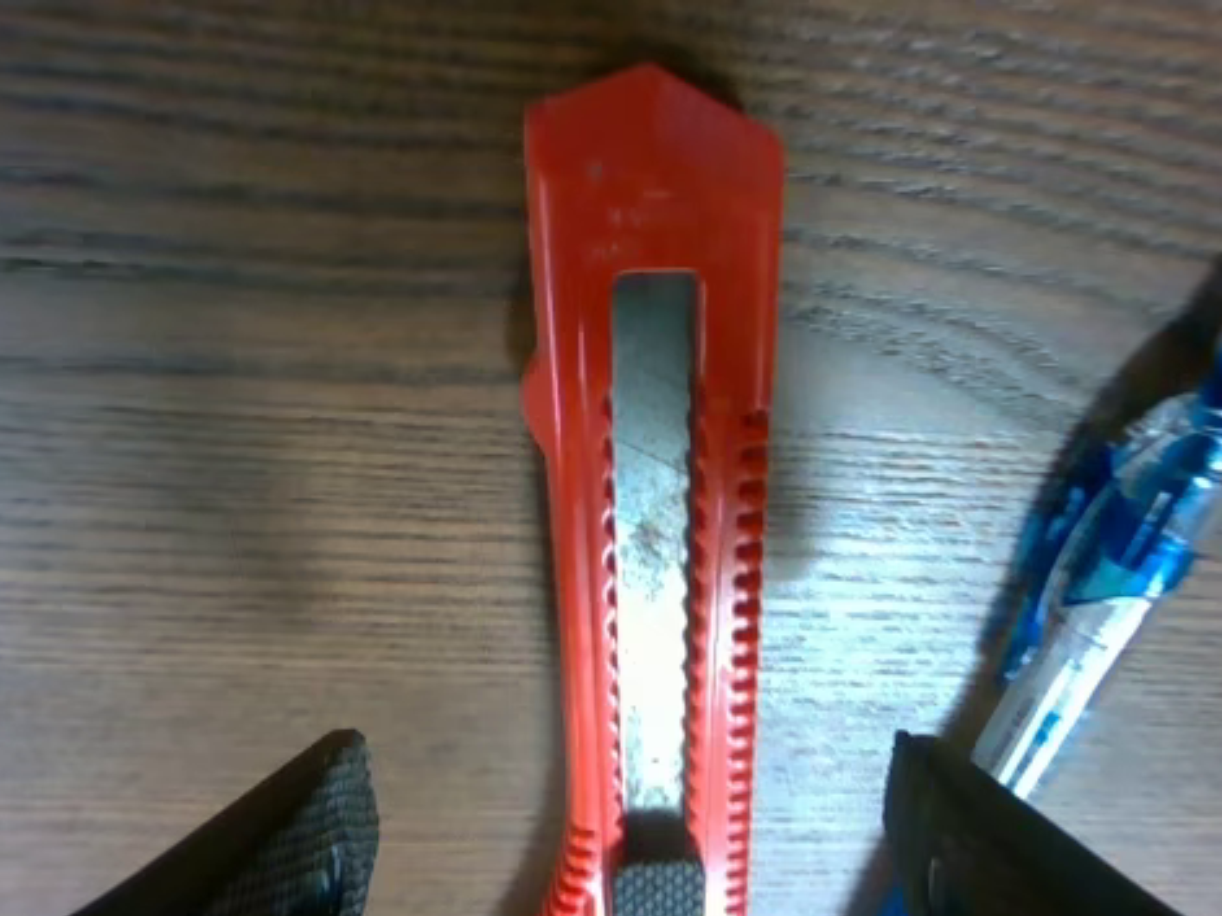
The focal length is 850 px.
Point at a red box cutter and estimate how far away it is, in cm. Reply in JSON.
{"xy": [652, 164], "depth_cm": 7.8}
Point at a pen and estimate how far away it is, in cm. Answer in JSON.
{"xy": [1137, 515], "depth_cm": 10.2}
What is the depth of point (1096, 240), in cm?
9.3
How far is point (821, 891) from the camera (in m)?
0.140
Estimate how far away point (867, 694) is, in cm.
12.1
